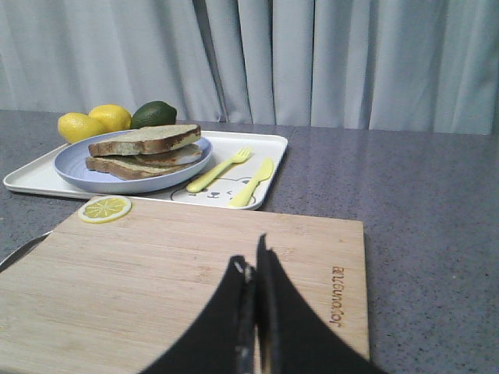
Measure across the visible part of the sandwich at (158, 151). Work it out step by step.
Actual size ≈ 16.4 cm
Edge pixels: (87, 158), (199, 147)
Size in pixels = √((199 − 87)² + (158 − 147)²) = 113 px
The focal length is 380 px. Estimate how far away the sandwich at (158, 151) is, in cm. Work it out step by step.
Depth = focal length × actual size / size in pixels = 380 × 16.4 / 113 = 55.2 cm
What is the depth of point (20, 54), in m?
0.847
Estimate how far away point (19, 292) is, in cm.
33.1
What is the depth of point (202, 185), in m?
0.523
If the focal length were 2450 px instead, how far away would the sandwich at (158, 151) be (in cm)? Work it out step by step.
Depth = focal length × actual size / size in pixels = 2450 × 16.4 / 113 = 355.6 cm
